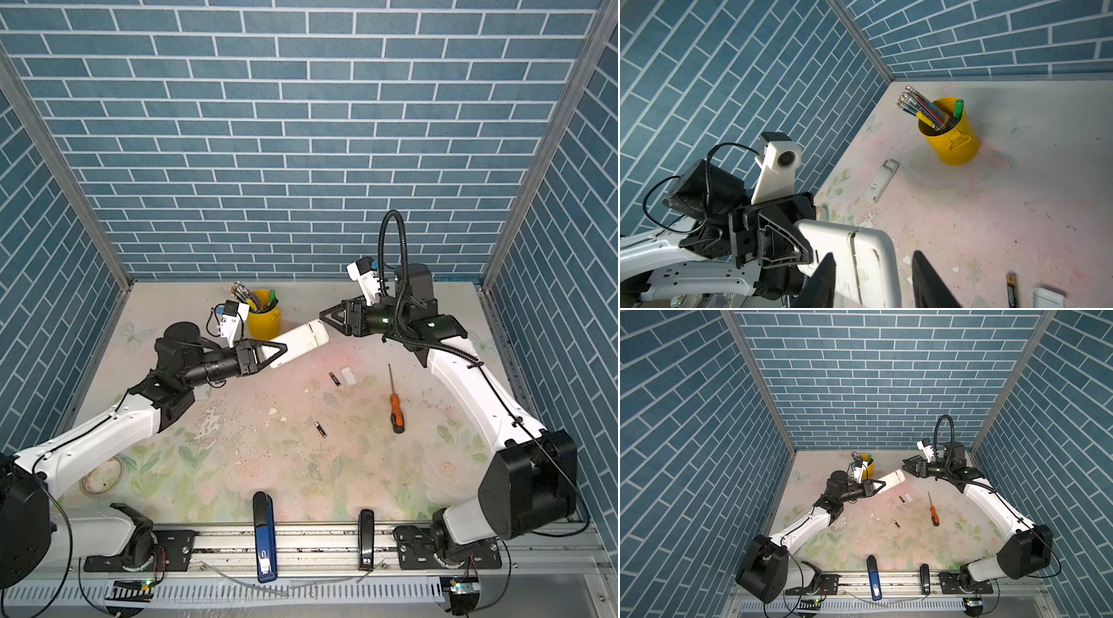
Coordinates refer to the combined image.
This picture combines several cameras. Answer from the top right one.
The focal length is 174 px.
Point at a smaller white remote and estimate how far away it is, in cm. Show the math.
Location: (880, 181)
Endpoints: (868, 201), (893, 160)
Apparent span = √((893 - 868)² + (201 - 160)²) = 48 px
Physical span ≈ 14.0 cm
Depth = focal length × physical span / apparent span = 174 × 14.0 / 48 = 50.8 cm
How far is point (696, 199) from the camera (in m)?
0.218
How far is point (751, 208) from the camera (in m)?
0.199
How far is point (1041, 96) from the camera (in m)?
0.358
